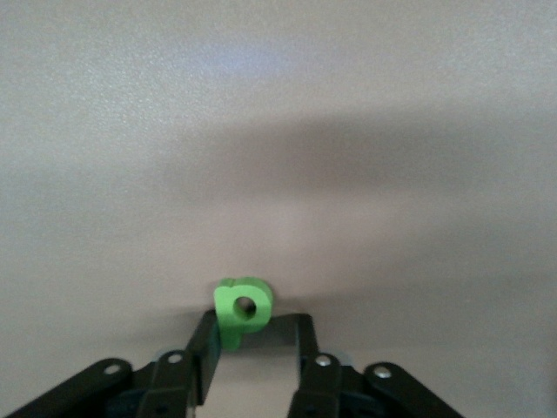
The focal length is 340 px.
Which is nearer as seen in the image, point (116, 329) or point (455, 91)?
point (455, 91)

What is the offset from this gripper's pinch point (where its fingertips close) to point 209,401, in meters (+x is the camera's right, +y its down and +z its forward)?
(-0.025, 0.037, 0.005)

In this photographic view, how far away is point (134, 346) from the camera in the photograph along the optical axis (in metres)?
0.162

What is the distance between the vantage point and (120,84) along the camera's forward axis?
13.2cm

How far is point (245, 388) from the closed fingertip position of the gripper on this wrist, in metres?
0.030

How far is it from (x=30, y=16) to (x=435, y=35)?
0.153 metres

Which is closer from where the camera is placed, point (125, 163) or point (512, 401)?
point (125, 163)

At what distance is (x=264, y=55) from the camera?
5.05 inches

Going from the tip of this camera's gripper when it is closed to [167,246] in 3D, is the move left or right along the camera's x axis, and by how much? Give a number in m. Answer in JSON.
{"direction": "left", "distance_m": 0.039}

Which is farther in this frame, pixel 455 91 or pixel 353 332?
pixel 353 332

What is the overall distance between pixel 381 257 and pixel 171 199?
3.71 inches

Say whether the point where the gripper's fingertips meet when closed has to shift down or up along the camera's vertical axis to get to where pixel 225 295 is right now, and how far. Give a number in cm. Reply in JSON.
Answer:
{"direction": "up", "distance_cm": 2.3}

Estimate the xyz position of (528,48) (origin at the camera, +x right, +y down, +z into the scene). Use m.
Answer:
(0.093, -0.061, 0.125)

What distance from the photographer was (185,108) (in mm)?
134

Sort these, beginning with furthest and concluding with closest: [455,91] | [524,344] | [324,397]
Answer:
[524,344] > [455,91] > [324,397]

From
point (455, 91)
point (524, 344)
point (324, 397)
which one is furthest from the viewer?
point (524, 344)

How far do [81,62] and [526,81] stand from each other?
17.3 cm

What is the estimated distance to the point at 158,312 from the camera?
6.18 inches

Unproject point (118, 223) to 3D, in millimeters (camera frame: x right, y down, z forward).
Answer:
(-71, 6, 147)

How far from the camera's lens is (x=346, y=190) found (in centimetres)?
14.1

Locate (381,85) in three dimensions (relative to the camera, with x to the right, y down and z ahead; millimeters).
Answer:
(39, -48, 130)

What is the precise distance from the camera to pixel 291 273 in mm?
151

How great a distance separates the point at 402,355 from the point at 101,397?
12.8 centimetres

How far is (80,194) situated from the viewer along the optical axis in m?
0.144

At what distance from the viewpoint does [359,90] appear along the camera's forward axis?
13.1 centimetres

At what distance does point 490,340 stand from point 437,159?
0.091m

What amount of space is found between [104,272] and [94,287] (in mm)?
10
